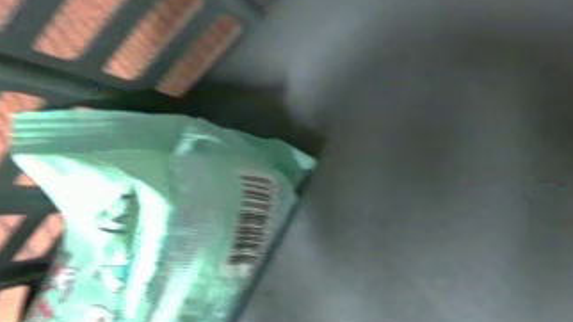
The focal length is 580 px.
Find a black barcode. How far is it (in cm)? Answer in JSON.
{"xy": [258, 189], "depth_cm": 14.9}
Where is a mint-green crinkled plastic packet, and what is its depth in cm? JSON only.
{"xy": [168, 189], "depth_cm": 12.8}
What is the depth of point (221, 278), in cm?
14.6
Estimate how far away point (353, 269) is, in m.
0.168
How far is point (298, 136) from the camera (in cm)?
16.8
